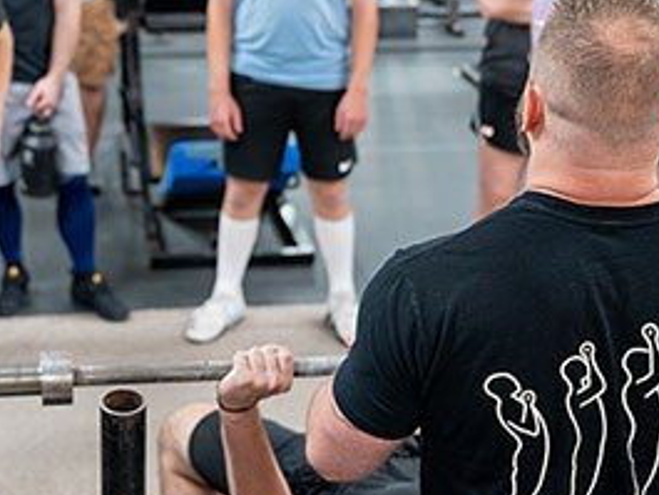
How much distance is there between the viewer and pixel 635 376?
1.45 m

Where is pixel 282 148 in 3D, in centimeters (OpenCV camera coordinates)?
(-13, -28, 413)

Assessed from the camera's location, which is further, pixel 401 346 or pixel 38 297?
pixel 38 297

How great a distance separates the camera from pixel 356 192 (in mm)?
5493

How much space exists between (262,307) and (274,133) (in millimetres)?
634

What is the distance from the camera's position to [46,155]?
4208mm

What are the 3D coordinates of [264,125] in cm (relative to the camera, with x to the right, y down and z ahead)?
(-18, -33, 407)

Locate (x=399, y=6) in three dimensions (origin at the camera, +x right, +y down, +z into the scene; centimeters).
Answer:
(37, -127, 788)

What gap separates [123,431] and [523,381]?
0.54 m

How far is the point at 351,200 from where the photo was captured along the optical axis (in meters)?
5.41

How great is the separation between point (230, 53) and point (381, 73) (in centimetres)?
320

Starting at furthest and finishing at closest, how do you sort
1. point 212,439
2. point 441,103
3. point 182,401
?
1. point 441,103
2. point 182,401
3. point 212,439

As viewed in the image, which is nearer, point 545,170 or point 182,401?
point 545,170

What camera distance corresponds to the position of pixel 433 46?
7.78 m

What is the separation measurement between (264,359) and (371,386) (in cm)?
19

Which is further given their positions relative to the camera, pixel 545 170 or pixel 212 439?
pixel 212 439

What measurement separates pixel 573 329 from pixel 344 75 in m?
2.70

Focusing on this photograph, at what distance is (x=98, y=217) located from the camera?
5.26 m

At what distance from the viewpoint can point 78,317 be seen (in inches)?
172

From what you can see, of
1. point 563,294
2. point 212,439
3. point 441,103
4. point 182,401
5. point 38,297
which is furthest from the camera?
point 441,103

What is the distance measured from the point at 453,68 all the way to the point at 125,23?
2.48 m

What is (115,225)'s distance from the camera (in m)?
5.18

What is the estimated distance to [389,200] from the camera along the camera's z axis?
542 centimetres
